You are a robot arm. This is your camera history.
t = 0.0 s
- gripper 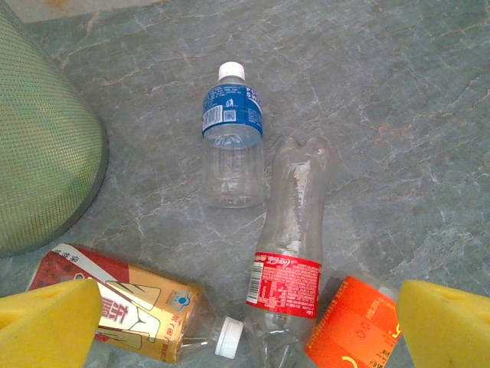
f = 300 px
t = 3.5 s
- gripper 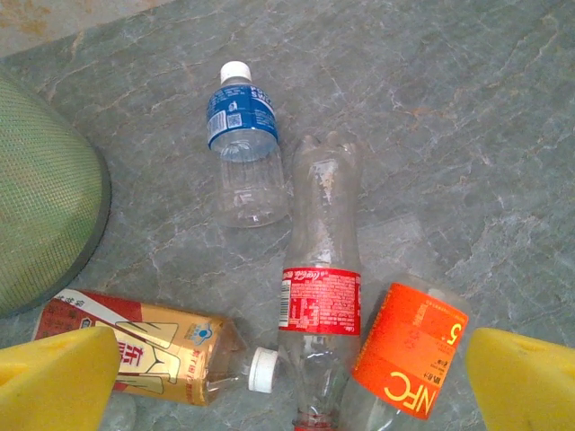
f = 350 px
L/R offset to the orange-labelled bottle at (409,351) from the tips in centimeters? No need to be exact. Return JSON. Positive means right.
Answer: {"right_cm": 8}
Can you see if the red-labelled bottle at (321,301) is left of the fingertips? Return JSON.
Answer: {"value": false}
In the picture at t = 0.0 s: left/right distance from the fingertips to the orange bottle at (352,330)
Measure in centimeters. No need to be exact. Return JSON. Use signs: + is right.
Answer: {"right_cm": 8}
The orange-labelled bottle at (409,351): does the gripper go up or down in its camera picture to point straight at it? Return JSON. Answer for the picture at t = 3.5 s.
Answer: {"value": "down"}
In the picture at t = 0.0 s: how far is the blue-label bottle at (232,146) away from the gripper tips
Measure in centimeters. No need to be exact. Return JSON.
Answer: {"value_cm": 21}
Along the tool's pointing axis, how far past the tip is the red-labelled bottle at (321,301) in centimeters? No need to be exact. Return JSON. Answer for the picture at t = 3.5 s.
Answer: {"value_cm": 13}
